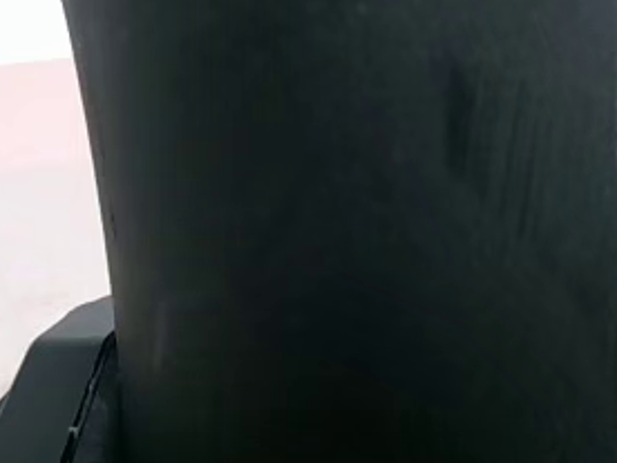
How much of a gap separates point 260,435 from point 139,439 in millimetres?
12

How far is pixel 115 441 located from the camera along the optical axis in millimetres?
71

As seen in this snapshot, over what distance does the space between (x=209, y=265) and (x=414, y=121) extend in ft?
0.06

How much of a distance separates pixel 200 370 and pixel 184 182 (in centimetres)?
1.3

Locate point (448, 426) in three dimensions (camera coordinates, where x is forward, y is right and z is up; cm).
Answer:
(6.0, 1.0, -1.3)

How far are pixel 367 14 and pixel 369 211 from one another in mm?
13

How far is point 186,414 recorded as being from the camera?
0.07 metres

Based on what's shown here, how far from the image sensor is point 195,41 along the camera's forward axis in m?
0.06

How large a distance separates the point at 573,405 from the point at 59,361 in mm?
42

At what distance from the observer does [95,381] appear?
0.240ft

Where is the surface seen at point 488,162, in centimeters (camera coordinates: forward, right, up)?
(5.9, 1.2, 0.5)

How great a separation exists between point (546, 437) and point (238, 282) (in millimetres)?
24

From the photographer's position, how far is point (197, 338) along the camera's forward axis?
63 mm

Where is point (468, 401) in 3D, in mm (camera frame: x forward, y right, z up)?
(60, 11, -12)

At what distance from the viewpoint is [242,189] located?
0.06 meters

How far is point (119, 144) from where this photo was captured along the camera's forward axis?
0.07 m

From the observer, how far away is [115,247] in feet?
0.23

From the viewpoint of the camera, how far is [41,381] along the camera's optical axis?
73mm
